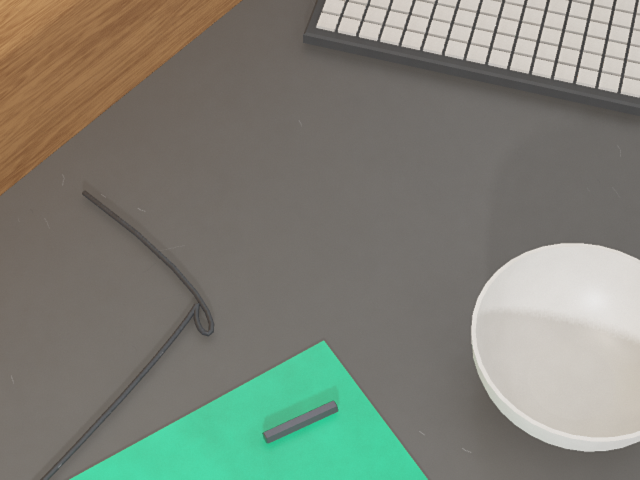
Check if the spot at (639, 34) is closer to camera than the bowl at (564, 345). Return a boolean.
False
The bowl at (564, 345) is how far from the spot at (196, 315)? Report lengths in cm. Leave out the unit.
27.8
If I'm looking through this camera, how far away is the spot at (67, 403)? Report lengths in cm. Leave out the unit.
102.2
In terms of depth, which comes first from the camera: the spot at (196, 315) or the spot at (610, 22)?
spot at (196, 315)
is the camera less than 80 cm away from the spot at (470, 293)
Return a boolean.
False
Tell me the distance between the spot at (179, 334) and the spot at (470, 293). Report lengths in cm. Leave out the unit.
22.5
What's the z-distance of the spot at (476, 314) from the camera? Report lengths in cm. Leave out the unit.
99.6
